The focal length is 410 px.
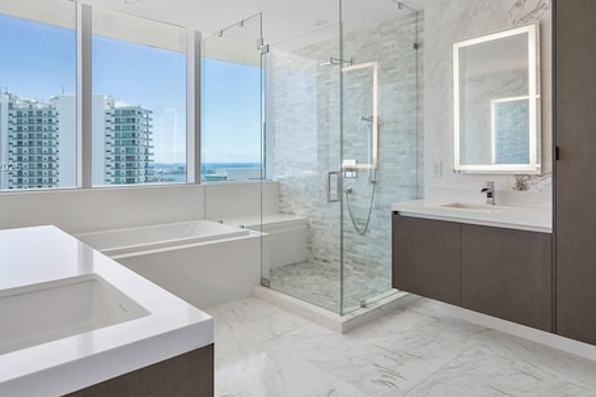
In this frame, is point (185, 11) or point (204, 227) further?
point (204, 227)

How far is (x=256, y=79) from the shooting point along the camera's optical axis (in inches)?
143

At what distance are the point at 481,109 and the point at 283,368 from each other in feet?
7.74

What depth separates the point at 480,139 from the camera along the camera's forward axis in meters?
3.21

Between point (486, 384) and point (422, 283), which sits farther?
point (422, 283)

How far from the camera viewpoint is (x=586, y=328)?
233cm

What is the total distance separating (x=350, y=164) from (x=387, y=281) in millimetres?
1009

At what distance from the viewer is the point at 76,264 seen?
4.51 ft

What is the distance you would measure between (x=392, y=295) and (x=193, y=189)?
2174 mm

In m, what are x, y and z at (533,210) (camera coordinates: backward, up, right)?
(-2.91, -0.07, 1.60)

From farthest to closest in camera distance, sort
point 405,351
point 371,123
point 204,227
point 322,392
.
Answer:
point 204,227
point 371,123
point 405,351
point 322,392

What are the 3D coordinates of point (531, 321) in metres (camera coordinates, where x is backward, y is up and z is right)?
(-2.53, -0.71, 1.35)

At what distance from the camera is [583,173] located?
2.26 m

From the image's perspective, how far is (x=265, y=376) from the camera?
231cm

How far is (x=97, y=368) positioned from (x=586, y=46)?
261 centimetres

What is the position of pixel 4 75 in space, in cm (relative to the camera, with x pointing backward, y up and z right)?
(-304, 98, -235)

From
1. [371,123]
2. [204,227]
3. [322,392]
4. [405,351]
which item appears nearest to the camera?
[322,392]

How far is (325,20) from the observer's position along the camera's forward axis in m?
3.50

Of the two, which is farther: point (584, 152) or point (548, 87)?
point (548, 87)

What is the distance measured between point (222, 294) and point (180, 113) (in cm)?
192

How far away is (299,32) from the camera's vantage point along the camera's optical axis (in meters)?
3.75

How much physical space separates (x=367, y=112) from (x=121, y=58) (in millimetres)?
2383

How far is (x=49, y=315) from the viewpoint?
1213mm
